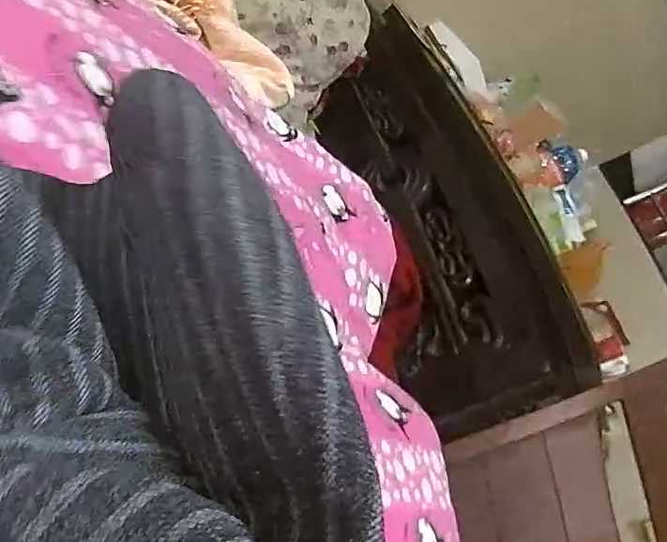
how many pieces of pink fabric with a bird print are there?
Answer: just one
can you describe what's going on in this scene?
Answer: the view is tilted and looks across a bed or similar surface covered in bright pink fabric, with dark striped cloth lying on top in the foreground. behind it is a dark wooden panel with ornate carving, and a jumble of colorful items sits along the ledge above. a plain light wall fills the background.
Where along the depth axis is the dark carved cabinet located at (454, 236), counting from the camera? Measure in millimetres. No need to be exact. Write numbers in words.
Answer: One thousand fifty-one millimetres.
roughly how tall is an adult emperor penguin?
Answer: a bit over a metre
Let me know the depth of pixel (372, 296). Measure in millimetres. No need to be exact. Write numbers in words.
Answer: Seven hundred forty-six millimetres.
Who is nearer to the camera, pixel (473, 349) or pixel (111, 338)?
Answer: Pixel (111, 338).
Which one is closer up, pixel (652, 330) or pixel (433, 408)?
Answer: Pixel (433, 408).
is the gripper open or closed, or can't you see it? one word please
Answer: unseen
